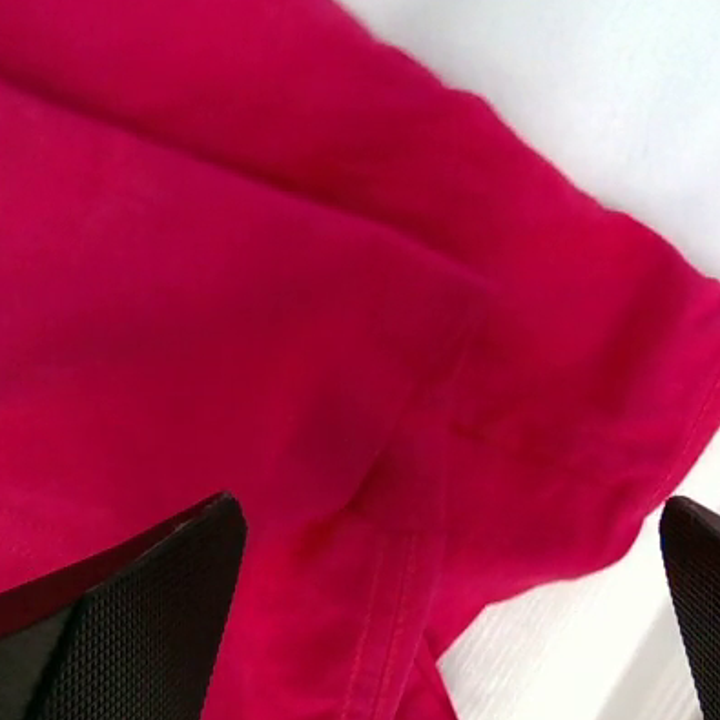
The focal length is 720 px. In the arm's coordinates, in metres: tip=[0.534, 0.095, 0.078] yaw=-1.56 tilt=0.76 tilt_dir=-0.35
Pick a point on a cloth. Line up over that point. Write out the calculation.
Cloth: at (205, 246)
Spot straight below the gripper: (413, 479)
Offset right in the picture: about -0.045 m
Offset up in the picture: about 0.055 m
Picture right, in the arm's axes = (cos(yaw), sin(yaw)) = (cos(-1.56), sin(-1.56)) = (0.011, -1.000)
Picture up, in the arm's axes = (-sin(yaw), cos(yaw)) = (1.000, 0.011)
Move = offset right * picture right + offset up * picture up = -0.045 * (0.011, -1.000) + 0.055 * (1.000, 0.011) = (0.055, 0.046) m
Target = tip + move = (0.534, 0.095) + (0.055, 0.046) = (0.589, 0.141) m
Length of the move = sqrt(0.055^2 + 0.046^2) = 0.072 m
Lined up already (within 0.02 m)? 0.072 >= 0.02, so no
